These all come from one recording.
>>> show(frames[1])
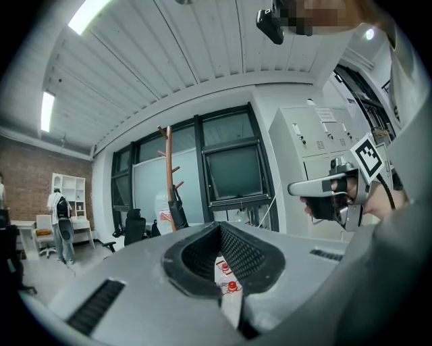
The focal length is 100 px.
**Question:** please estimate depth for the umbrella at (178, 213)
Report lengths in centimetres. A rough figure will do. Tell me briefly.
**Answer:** Roughly 48 centimetres.

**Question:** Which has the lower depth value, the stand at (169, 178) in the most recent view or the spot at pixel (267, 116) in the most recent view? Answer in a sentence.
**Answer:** That would be the stand at (169, 178) in the most recent view.

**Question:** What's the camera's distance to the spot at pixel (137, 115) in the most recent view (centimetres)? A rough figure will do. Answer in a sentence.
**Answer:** The camera is 160 centimetres from the spot at pixel (137, 115) in the most recent view.

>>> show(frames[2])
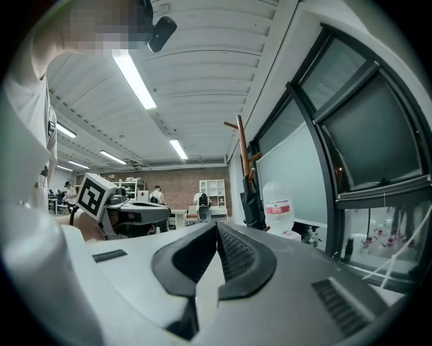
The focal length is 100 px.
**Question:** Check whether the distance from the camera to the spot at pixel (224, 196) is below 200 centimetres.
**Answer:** No.

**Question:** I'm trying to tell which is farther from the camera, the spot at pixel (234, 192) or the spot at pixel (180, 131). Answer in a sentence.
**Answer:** That would be the spot at pixel (234, 192).

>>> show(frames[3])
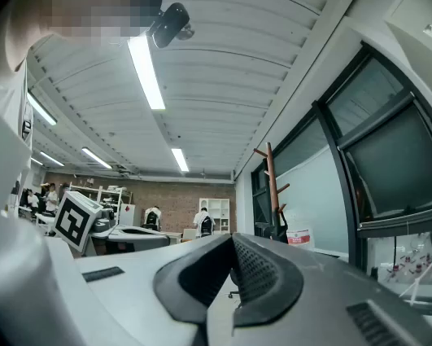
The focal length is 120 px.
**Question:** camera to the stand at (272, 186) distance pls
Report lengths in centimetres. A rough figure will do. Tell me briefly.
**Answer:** Roughly 60 centimetres.

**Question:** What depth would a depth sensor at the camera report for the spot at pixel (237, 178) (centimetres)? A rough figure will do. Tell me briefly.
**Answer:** Roughly 433 centimetres.

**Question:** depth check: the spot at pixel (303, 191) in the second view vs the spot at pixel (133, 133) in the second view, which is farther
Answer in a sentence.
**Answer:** The more distant is the spot at pixel (133, 133) in the second view.

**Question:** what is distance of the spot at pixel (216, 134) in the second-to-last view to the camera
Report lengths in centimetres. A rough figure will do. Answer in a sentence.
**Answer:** I'd say 282 centimetres.

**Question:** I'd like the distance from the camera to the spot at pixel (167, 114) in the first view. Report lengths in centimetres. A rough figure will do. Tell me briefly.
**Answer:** Roughly 155 centimetres.

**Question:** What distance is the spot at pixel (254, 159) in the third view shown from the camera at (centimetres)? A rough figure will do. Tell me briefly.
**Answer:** 301 centimetres, roughly.

